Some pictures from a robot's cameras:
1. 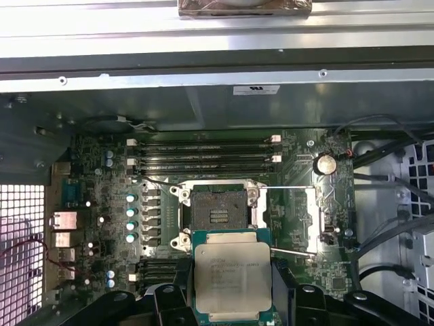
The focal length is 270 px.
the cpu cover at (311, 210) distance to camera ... 0.239 m
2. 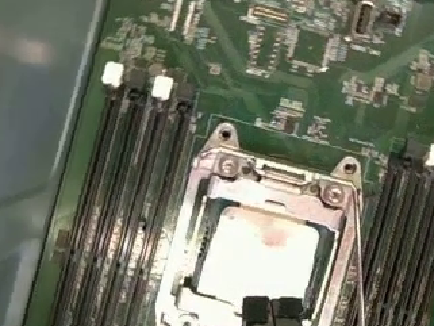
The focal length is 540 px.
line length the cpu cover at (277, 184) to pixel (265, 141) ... 0.020 m
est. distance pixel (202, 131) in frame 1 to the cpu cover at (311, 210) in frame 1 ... 0.137 m
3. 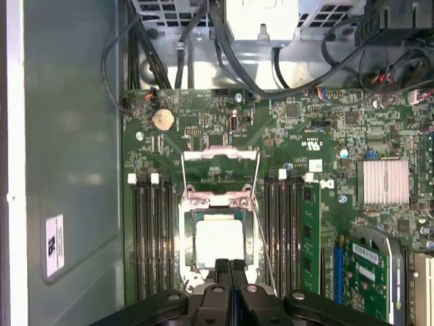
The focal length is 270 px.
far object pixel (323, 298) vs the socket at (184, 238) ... the socket at (184, 238)
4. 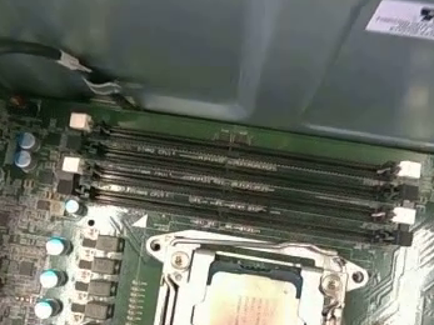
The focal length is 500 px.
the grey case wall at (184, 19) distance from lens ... 0.159 m
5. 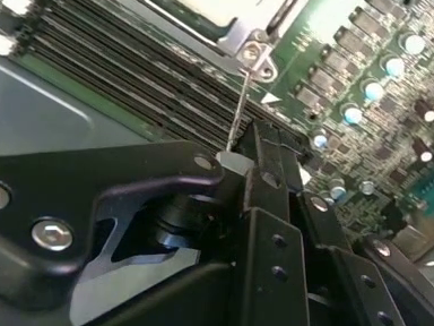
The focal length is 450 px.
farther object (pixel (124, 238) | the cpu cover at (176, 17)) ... the cpu cover at (176, 17)
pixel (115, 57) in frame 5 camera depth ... 0.214 m
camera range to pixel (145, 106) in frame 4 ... 0.246 m
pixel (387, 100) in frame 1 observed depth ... 0.199 m
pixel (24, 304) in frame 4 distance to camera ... 0.225 m
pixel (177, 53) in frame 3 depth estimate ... 0.276 m
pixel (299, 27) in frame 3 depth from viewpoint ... 0.267 m
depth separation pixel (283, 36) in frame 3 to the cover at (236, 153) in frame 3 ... 0.081 m
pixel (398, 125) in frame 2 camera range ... 0.232 m
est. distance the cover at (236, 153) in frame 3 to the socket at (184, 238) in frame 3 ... 0.094 m
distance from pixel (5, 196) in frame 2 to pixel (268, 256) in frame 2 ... 0.108 m
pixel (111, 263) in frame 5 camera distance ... 0.098 m
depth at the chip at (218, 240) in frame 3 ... 0.252 m
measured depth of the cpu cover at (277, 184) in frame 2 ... 0.230 m
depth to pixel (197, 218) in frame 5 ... 0.110 m
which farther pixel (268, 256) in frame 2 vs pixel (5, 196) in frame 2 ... pixel (268, 256) in frame 2
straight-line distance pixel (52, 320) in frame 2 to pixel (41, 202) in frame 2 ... 0.055 m
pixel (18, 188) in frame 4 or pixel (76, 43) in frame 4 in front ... pixel (76, 43) in frame 4
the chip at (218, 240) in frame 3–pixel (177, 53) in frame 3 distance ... 0.191 m
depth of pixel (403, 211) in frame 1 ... 0.294 m
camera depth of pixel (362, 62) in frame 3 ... 0.254 m
